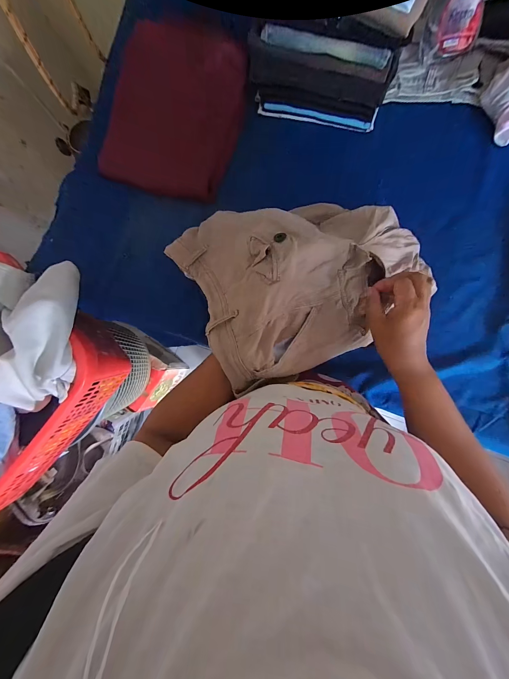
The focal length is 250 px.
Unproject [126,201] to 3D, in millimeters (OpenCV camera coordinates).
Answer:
(-271, -291, 533)

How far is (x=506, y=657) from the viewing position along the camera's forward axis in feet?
0.377

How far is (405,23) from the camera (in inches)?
13.81

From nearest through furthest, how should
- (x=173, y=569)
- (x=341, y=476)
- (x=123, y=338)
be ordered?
(x=173, y=569) → (x=341, y=476) → (x=123, y=338)

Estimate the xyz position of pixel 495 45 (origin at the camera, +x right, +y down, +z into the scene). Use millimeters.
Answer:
(434, -529, 455)

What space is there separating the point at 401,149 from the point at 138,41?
0.527m

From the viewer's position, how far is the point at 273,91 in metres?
0.489

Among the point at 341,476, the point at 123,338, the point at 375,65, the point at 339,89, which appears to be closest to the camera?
the point at 341,476

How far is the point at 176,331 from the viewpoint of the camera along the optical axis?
0.620m

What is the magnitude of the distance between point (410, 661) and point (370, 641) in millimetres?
17

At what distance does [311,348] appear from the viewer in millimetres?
357

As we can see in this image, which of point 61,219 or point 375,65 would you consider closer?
point 375,65

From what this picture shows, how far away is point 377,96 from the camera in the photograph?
446 mm

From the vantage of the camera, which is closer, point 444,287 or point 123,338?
point 444,287

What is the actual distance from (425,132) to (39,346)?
0.822 m

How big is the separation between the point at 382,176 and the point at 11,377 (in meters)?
0.816

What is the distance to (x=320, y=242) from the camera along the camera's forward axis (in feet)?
1.135

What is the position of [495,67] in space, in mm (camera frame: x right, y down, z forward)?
(433, -488, 453)

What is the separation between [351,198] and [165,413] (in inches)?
22.55

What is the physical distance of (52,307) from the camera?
1.471 feet

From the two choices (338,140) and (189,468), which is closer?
(189,468)

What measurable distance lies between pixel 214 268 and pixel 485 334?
489 mm

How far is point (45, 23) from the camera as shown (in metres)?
0.869
